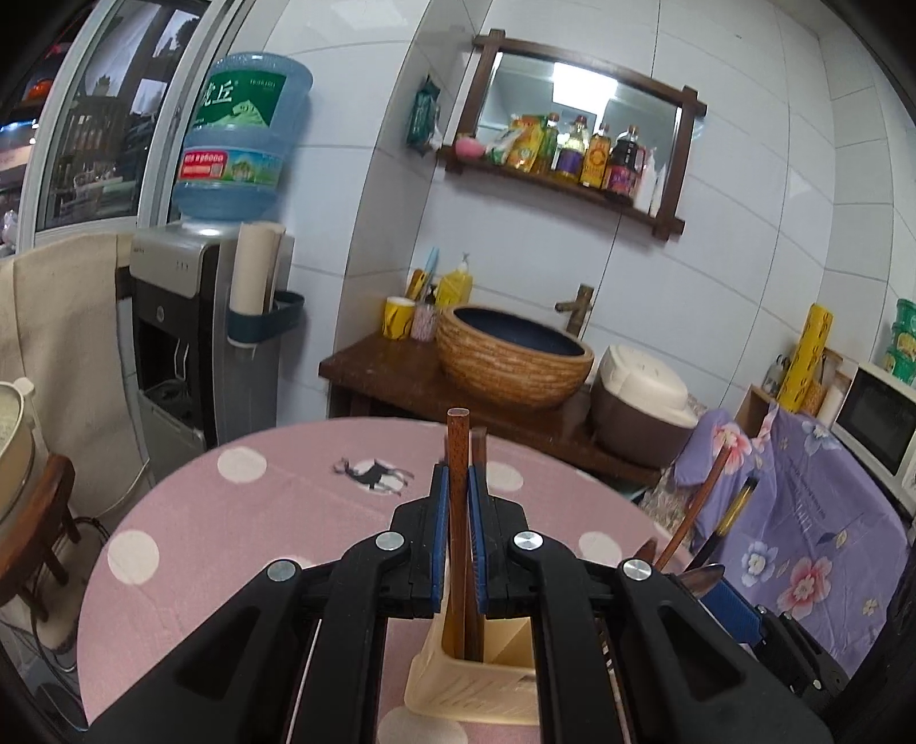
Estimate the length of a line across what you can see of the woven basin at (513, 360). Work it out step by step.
Physical size: about 34.1 cm
Edge pixels: (436, 333), (580, 385)
Size in the image = sqrt((580 - 436)^2 + (385 - 333)^2) = 153 px
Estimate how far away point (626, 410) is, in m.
0.616
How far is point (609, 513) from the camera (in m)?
0.498
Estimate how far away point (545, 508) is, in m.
0.482
